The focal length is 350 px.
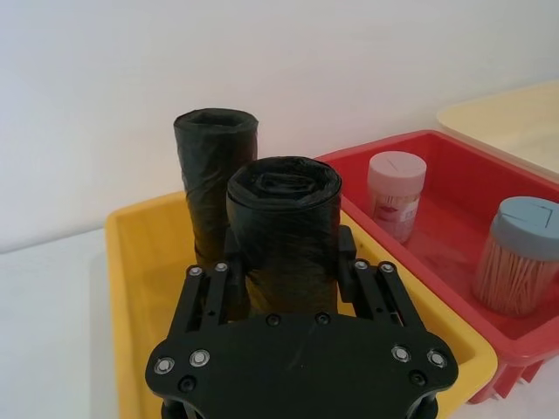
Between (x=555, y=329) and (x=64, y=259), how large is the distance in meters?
0.40

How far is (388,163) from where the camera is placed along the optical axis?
0.32 metres

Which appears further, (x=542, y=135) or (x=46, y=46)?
(x=542, y=135)

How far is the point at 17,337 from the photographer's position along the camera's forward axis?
0.27 m

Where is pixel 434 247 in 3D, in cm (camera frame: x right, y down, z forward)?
(16.0, 3.8, 35.0)

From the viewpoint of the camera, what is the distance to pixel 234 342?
0.11 m

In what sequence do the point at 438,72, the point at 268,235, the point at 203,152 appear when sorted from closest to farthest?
the point at 268,235 → the point at 203,152 → the point at 438,72

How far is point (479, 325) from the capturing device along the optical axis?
19.0cm

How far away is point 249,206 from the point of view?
148 millimetres

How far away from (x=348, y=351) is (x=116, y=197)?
339mm

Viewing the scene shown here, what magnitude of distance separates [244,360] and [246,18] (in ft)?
1.10

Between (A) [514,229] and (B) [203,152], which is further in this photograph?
(A) [514,229]

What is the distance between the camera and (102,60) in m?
0.30

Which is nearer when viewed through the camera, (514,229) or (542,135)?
(514,229)

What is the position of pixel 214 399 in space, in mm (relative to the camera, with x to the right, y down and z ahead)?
(-17, 50, 90)

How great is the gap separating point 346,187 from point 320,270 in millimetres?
238

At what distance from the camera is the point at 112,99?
32.3 cm

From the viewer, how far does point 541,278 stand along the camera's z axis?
248 millimetres

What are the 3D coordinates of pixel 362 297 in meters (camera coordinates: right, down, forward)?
(0.035, 0.036, 0.144)

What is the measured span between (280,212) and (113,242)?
187mm

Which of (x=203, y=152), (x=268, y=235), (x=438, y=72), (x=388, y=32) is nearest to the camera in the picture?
(x=268, y=235)

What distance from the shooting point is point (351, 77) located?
1.414 feet

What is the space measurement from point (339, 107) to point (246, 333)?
0.39m
